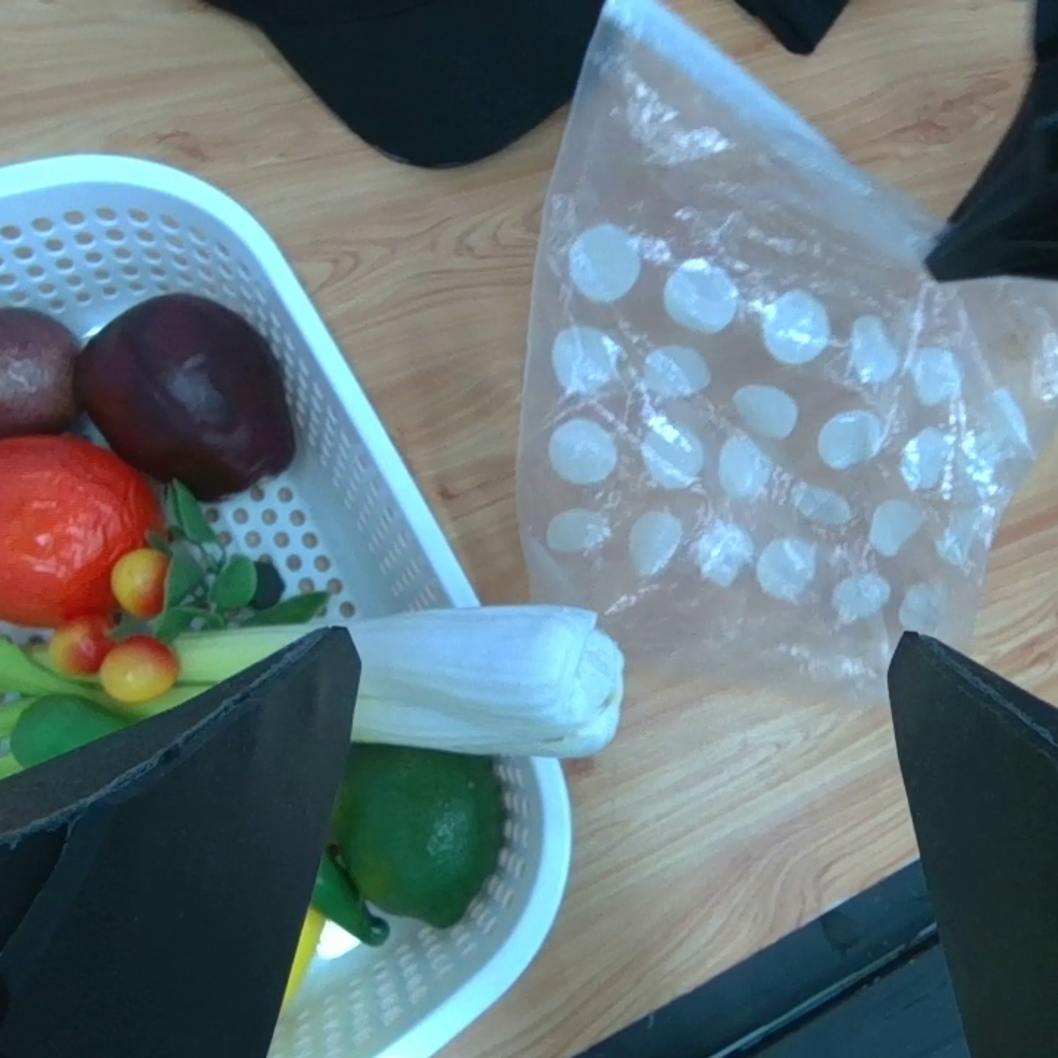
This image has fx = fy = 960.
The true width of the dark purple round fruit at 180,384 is 7.2 cm.
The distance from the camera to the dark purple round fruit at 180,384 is 36.3 cm.
